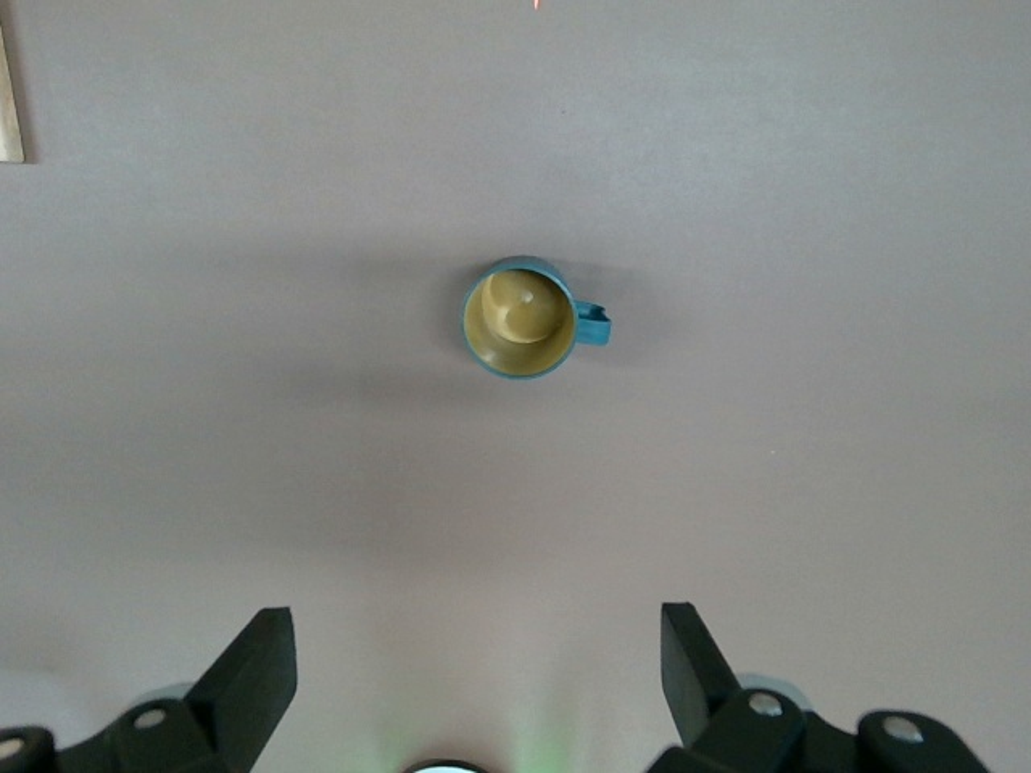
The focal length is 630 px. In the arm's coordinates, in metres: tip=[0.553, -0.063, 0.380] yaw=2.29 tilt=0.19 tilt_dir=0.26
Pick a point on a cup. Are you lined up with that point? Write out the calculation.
Cup: at (524, 322)
Going straight down, the gripper lands at: (539, 333)
Gap right in the picture ≈ -0.013 m
Gap up in the picture ≈ 0.008 m
Picture right, in the arm's axes = (cos(yaw), sin(yaw)) = (cos(2.29), sin(2.29)) = (-0.659, 0.752)
Picture up, in the arm's axes = (-sin(yaw), cos(yaw)) = (-0.752, -0.659)
Move = gap right * picture right + gap up * picture up = -0.013 * (-0.659, 0.752) + 0.008 * (-0.752, -0.659) = (0.003, -0.015) m
Goal = tip + move = (0.553, -0.063) + (0.003, -0.015) = (0.556, -0.078) m
Length of the move = sqrt(0.003^2 + (-0.015)^2) = 0.015 m
Lined up (within 0.02 m)? 0.015 < 0.02, so yes
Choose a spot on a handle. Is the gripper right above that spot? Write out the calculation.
Handle: at (592, 322)
Going straight down, the gripper lands at: (539, 333)
Gap right in the picture ≈ 0.041 m
Gap up in the picture ≈ 0.021 m
Picture right, in the arm's axes = (cos(yaw), sin(yaw)) = (cos(2.29), sin(2.29)) = (-0.659, 0.752)
Picture up, in the arm's axes = (-sin(yaw), cos(yaw)) = (-0.752, -0.659)
Move = gap right * picture right + gap up * picture up = 0.041 * (-0.659, 0.752) + 0.021 * (-0.752, -0.659) = (-0.043, 0.017) m
Goal = tip + move = (0.553, -0.063) + (-0.043, 0.017) = (0.510, -0.046) m
Length of the move = sqrt((-0.043)^2 + 0.017^2) = 0.046 m
Lined up (within 0.02 m)? 0.046 >= 0.02, so no
